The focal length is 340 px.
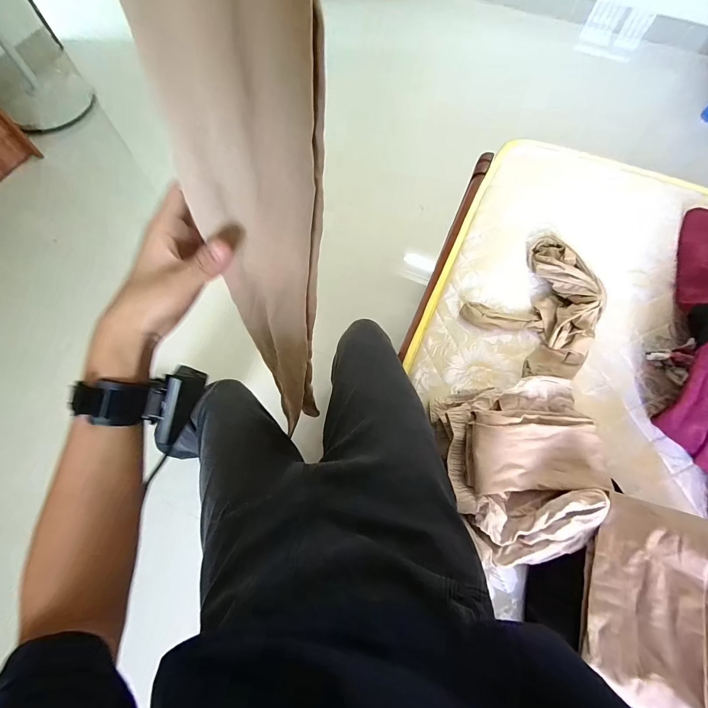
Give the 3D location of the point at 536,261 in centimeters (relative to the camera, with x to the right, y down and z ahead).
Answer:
(35.6, -18.2, 65.9)

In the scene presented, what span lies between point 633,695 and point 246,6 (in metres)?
0.641

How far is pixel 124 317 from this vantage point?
0.265 m

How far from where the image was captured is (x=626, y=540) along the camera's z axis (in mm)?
417

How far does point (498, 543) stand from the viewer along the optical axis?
1.525 feet

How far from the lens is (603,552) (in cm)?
42.2

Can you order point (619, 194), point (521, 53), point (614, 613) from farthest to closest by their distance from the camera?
point (521, 53), point (619, 194), point (614, 613)

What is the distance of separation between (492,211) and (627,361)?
400mm

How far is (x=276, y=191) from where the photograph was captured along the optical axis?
8.67 inches

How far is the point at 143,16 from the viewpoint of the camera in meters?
0.147

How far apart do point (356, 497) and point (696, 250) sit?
811 mm

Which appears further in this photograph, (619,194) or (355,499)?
(619,194)

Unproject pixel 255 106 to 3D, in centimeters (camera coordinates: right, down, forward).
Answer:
(-5.3, -13.2, 18.0)

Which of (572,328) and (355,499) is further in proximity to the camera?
(572,328)

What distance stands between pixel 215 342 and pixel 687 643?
1.141 meters

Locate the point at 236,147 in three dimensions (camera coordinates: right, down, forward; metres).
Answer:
(-0.069, -0.121, 0.198)

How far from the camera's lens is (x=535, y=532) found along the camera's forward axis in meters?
0.452

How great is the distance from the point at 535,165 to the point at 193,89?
0.875 m

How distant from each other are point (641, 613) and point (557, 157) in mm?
876

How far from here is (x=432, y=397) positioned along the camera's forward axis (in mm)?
583

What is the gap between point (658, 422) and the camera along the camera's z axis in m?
0.557

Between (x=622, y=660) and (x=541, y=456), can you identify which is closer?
(x=622, y=660)

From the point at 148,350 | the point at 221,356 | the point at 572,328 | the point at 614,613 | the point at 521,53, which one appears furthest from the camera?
the point at 521,53
